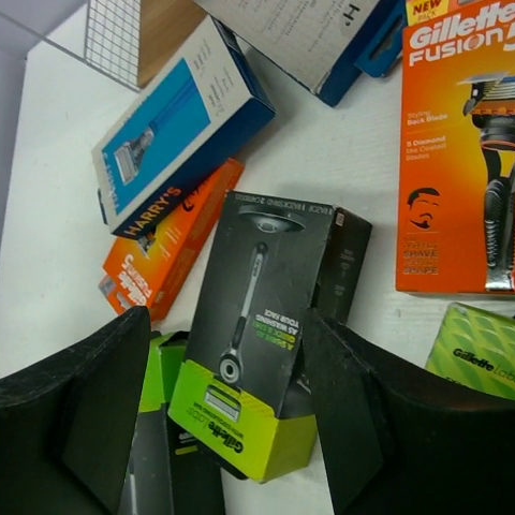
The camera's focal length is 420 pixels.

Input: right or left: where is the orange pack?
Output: right
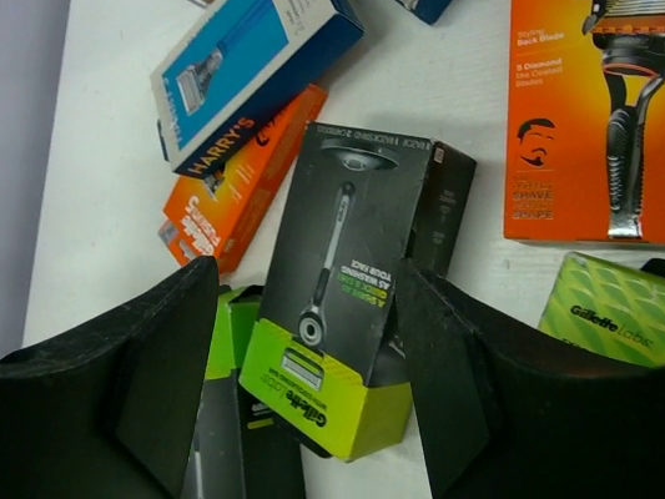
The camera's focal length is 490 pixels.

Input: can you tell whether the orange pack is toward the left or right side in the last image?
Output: right
